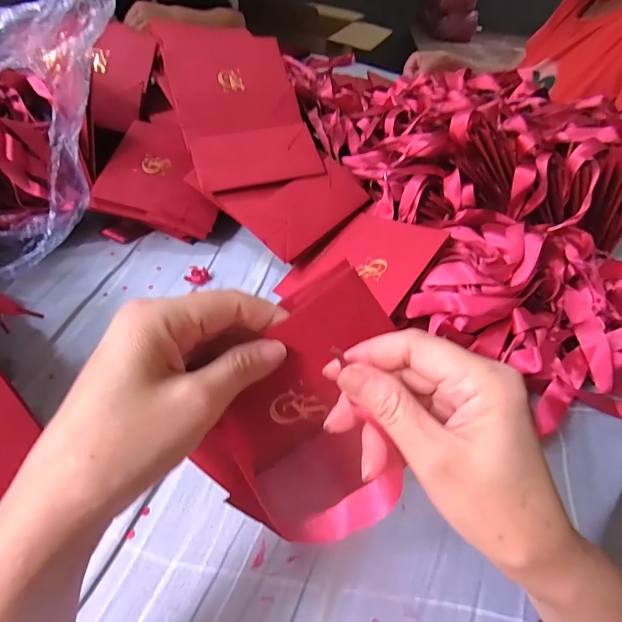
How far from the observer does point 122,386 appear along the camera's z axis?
5.62 inches

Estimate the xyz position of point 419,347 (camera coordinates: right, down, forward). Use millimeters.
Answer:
(49, 16, 180)

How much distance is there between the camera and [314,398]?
0.221m

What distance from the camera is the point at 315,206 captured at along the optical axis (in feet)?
1.453

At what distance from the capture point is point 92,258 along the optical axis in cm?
45.7

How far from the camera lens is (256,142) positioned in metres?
0.459

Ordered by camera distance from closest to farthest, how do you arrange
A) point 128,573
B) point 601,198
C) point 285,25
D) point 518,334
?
point 128,573, point 518,334, point 601,198, point 285,25

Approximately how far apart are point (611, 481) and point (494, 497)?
0.769ft

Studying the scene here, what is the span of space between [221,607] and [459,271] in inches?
12.52

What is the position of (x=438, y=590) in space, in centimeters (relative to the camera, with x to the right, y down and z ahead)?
(8.2, 17.9, 25.4)

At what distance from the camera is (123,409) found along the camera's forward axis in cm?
13.9

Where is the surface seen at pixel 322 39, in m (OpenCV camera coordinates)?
(0.045, -1.086, 1.590)

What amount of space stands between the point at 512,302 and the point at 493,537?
9.61 inches

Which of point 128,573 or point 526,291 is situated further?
point 526,291

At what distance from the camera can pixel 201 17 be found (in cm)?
101.0

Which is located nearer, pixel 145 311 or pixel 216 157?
pixel 145 311

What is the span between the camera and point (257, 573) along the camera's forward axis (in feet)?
0.841

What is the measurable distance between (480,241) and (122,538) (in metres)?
0.391

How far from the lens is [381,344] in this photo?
0.608 feet

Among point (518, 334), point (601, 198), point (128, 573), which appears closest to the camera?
point (128, 573)

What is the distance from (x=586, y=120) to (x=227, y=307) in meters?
0.522

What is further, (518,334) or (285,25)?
(285,25)

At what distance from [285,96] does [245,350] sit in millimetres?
397
